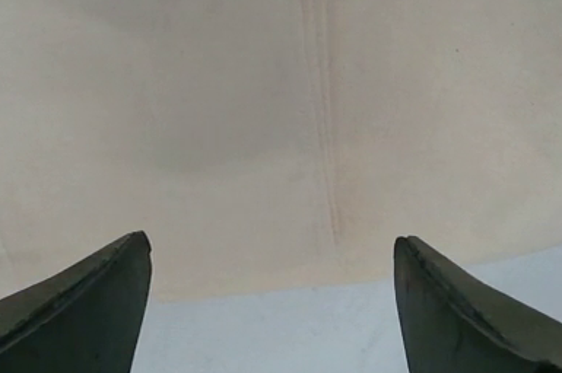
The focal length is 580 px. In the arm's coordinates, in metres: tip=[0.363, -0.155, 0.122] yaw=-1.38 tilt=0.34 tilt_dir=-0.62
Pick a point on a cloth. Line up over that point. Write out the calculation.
Cloth: at (282, 48)
Spot straight below the gripper: (220, 66)
Error right in the picture: about 0.025 m
Error up in the picture: about 0.005 m
Picture right, in the arm's axes = (cos(yaw), sin(yaw)) = (cos(-1.38), sin(-1.38)) = (0.190, -0.982)
Picture up, in the arm's axes = (-sin(yaw), cos(yaw)) = (0.982, 0.190)
Move = error right * picture right + error up * picture up = 0.025 * (0.190, -0.982) + 0.005 * (0.982, 0.190) = (0.010, -0.024) m
New position = tip + move = (0.363, -0.155) + (0.010, -0.024) = (0.373, -0.179) m
Distance to move = sqrt(0.010^2 + (-0.024)^2) = 0.026 m
Already lined up (within 0.02 m)? 0.026 >= 0.02, so no
